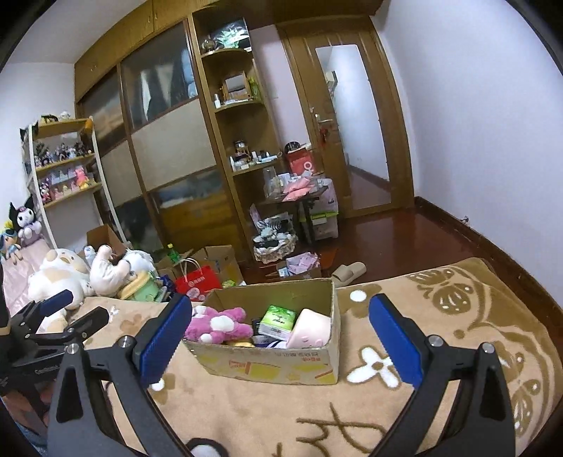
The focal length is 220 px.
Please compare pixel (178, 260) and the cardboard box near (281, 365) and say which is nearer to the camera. Looks like the cardboard box near (281, 365).
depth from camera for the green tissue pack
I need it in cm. Depth: 34.8 centimetres.
